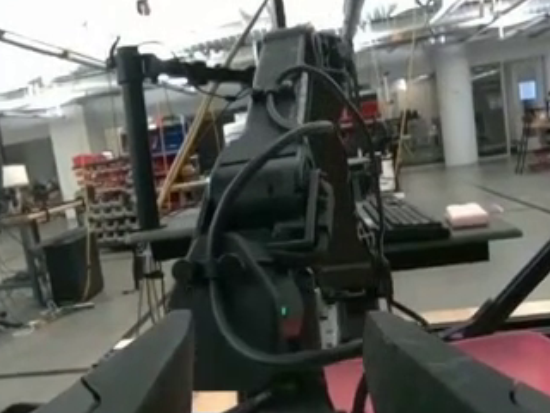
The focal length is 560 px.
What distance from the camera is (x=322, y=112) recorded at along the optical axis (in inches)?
17.12

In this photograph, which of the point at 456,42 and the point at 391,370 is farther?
the point at 456,42

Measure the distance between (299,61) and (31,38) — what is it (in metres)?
4.595

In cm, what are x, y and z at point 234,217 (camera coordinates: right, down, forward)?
(-2.6, 0.7, 34.2)

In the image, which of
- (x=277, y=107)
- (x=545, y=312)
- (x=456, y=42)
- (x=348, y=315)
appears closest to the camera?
(x=277, y=107)

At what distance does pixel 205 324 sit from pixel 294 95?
0.727 ft

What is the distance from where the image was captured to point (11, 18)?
4.378m

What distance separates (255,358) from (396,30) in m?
4.771

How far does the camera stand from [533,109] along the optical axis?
4.796 m

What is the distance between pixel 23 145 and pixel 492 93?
13.031 feet

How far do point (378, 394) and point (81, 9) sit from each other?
494.6 centimetres

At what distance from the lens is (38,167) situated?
4.687 meters

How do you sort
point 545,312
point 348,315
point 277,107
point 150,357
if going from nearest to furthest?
point 150,357 → point 277,107 → point 348,315 → point 545,312

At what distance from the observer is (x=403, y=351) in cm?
8.7

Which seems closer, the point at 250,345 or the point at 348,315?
the point at 250,345

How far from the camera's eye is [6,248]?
422.5 cm

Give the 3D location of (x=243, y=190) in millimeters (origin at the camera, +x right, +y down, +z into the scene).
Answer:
(-20, -9, 340)

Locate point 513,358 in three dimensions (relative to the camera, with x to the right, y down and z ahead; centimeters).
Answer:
(24.2, 15.7, 58.1)

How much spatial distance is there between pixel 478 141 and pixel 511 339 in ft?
14.863

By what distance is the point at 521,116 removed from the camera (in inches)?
189.09

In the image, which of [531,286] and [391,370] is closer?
[391,370]

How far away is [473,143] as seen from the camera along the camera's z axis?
15.806ft

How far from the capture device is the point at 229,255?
27.2 centimetres
